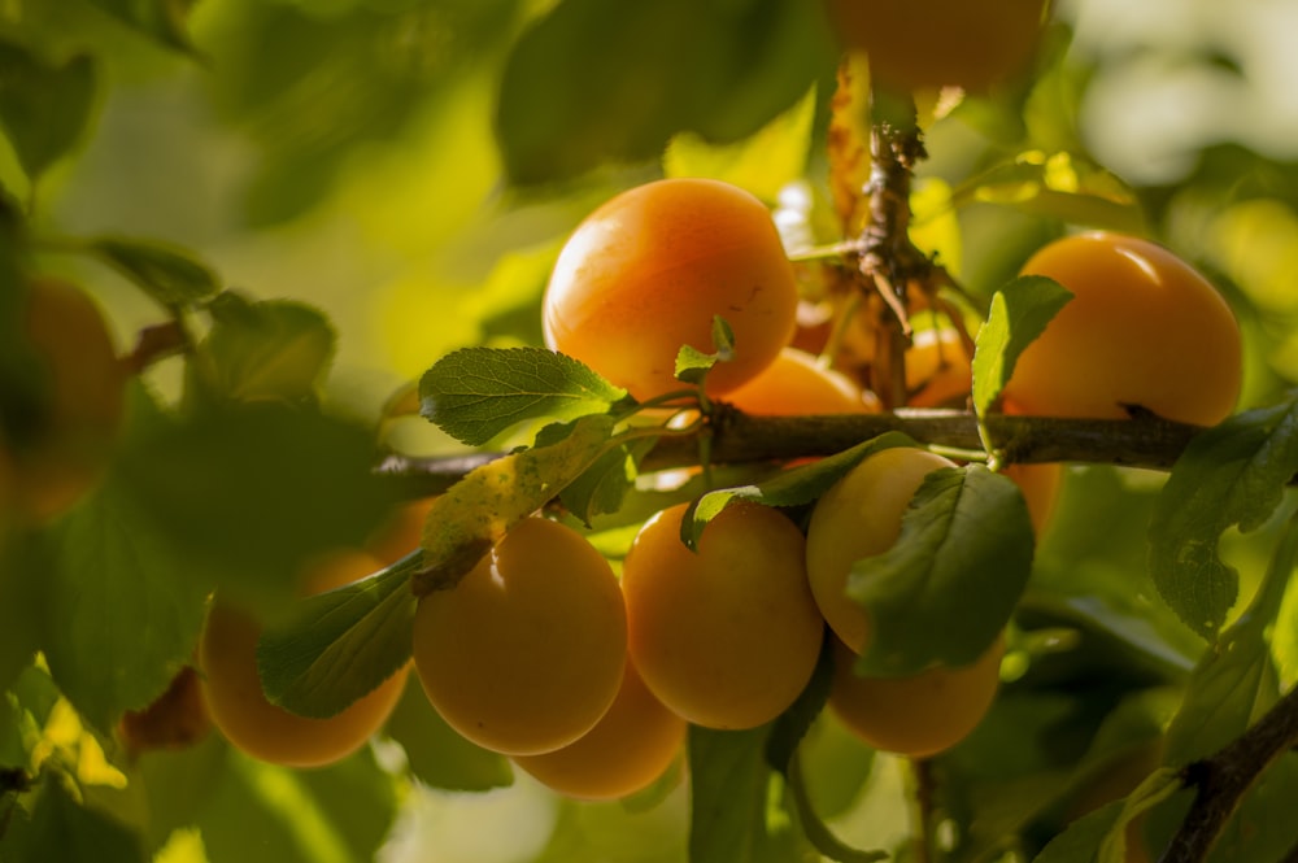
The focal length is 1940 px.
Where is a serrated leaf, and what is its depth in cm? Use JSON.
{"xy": [784, 484], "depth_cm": 28.3}
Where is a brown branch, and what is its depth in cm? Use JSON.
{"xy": [859, 428], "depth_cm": 30.4}
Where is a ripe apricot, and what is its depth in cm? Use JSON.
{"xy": [673, 286], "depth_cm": 30.5}
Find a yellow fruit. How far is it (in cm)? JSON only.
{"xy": [526, 643], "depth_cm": 28.2}
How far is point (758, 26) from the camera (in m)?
0.215
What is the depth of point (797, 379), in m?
0.338
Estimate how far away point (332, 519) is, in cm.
16.7
